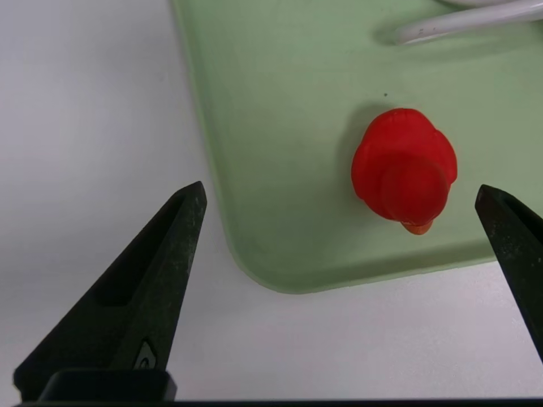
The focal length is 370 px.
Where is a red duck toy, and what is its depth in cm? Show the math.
Location: (403, 169)
Opposite edges: (360, 143), (449, 190)
Size in pixels = sqrt((449 - 360)^2 + (190 - 143)^2) = 101 px
True size ≈ 4.2 cm
Depth = focal length * true size / size in pixels = 370 * 4.2 / 101 = 15.4 cm
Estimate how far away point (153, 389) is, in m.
0.058
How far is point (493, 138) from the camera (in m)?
0.173
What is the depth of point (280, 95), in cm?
17.7
